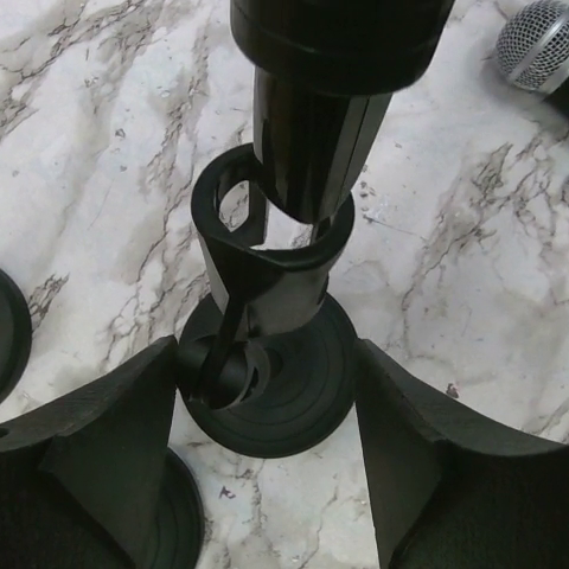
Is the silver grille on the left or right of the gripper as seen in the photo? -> Right for the silver grille.
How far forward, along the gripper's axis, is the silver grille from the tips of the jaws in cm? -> About 21.2 cm.
